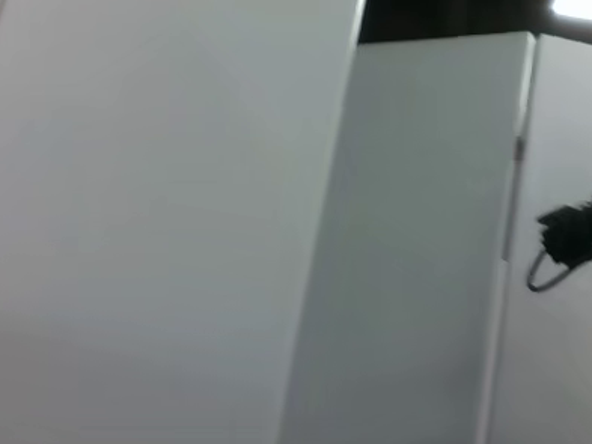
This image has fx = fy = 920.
Distance of the spot at (529, 74) from the lens?
Answer:
1.57 metres
Where along the depth axis is the spot at (6, 225), counting from the camera?
Answer:
0.90 metres
the spot at (338, 185) or the spot at (104, 232) nearer to camera
Answer:
The spot at (104, 232)
Guess how far the spot at (311, 286) is from the lens.
Answer:
1.55 metres
Is distance camera to the spot at (485, 197) smaller than 1 metre?
Answer:
No
Find the distance between the spot at (452, 369) and the camera.
Answer:
1.41 metres
If you stretched a string from the spot at (6, 225) straight to the spot at (338, 185), how long would it be?
Answer:
0.80 metres
